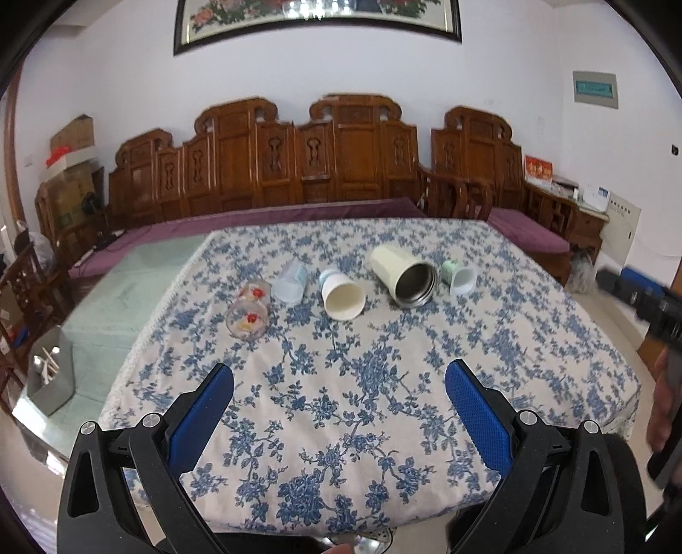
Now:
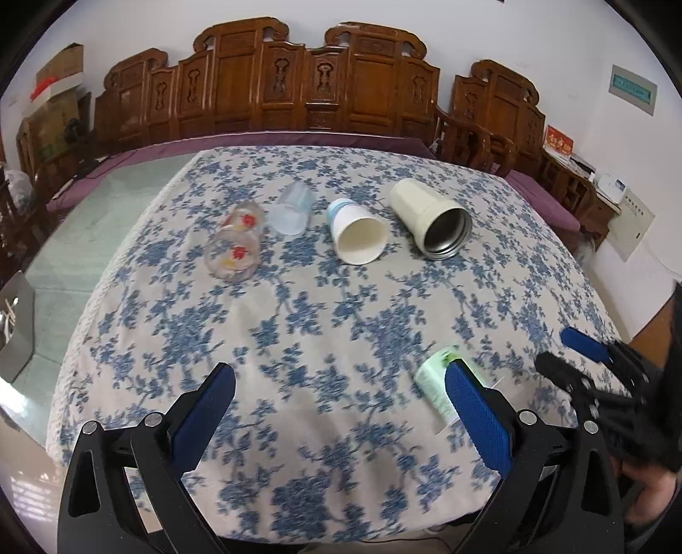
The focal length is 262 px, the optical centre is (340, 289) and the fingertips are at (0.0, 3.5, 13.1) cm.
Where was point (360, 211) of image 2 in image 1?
[340, 279]
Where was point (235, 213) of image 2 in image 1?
[247, 287]
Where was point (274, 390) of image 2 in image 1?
[281, 413]
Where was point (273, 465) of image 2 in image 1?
[280, 467]
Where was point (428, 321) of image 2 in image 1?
[403, 357]
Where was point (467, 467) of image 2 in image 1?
[442, 466]
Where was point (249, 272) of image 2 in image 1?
[260, 332]
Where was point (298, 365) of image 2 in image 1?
[299, 395]
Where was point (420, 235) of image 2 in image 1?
[392, 290]
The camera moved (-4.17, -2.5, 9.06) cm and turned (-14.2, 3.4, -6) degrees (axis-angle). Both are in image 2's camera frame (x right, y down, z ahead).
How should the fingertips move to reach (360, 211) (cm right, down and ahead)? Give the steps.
Match in image 1: (340, 279)
Lens distortion: small
Without the rotation = (340, 279) rotated by (14.2, -3.4, 6) degrees = (329, 211)
Parallax in x = 329 - 360 = -31 px
Pixels from centre = 329 - 340 = -11 px
Depth = (focal length · move right - pixels from centre · move ahead) / parallax = (262 · (-4.17) - (-11) · 9.06) / (-31) = (-1092.54 - (-99.66)) / (-31) = -992.88 / (-31) = 32.0 cm
Right of the camera ≈ 2.5 cm
Down from the camera ≈ -9.8 cm
From the fingertips = (right, down, depth) - fingertips = (2.5, -9.8, 32.0) - (0.0, 3.5, 13.1) = (2.5, -13.3, 18.9) cm
Is that point where the fingertips would close? no
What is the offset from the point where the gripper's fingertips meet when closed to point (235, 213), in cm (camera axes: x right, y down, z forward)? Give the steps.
Match in image 1: (247, 287)
Lens distortion: small
Without the rotation = (247, 287) rotated by (14.2, -3.4, 6) degrees = (229, 208)
Parallax in x = 229 - 235 = -6 px, too small to triangulate
Depth ≈ 31.2 cm
Right of the camera ≈ -13.6 cm
Down from the camera ≈ -9.9 cm
From the fingertips = (right, down, depth) - fingertips = (-13.6, -9.9, 31.2) - (0.0, 3.5, 13.1) = (-13.6, -13.4, 18.1) cm
Is that point where the fingertips would close? no
